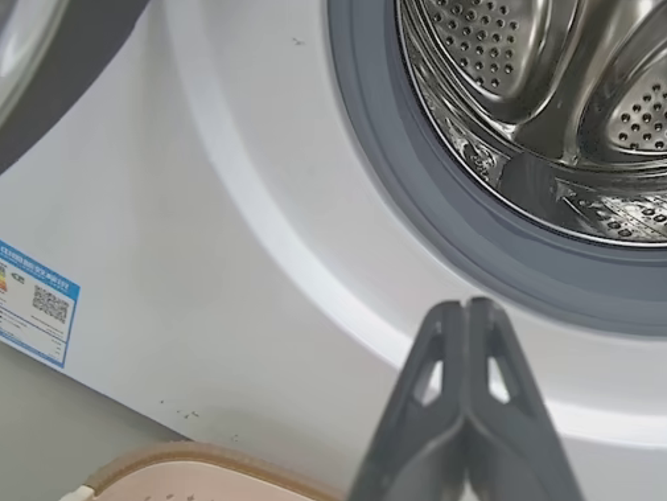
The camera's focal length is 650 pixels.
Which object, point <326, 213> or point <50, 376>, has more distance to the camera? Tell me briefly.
That's point <50, 376>.
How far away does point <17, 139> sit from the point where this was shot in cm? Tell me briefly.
I'd say 31.0 cm.
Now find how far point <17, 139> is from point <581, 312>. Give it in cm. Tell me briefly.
About 30.1 cm apart.
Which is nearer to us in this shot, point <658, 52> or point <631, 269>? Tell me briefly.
It looks like point <631, 269> is nearer.
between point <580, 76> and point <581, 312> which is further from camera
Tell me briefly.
Point <580, 76> is the more distant one.
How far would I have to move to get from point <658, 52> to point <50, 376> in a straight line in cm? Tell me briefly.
64.4 cm or so.
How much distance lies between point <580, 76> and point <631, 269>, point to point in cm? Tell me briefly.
Straight line: 35.4 cm.
